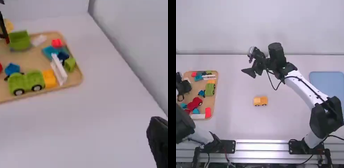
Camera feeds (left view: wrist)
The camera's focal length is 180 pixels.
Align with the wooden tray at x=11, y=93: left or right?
left

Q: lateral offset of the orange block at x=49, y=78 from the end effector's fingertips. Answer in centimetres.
left 4.6 centimetres

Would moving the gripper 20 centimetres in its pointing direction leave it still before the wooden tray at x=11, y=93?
yes

